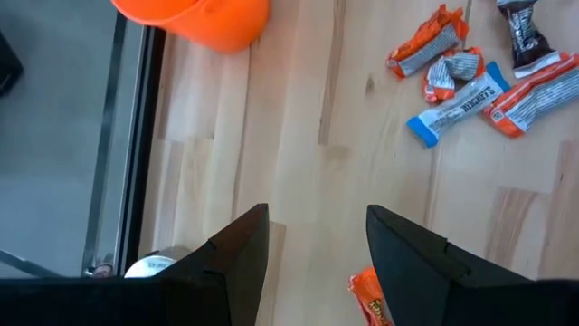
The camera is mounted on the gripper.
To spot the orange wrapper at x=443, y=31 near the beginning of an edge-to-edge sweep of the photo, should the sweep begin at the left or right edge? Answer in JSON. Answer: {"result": "right"}
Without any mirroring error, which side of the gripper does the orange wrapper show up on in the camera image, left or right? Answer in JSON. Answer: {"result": "right"}
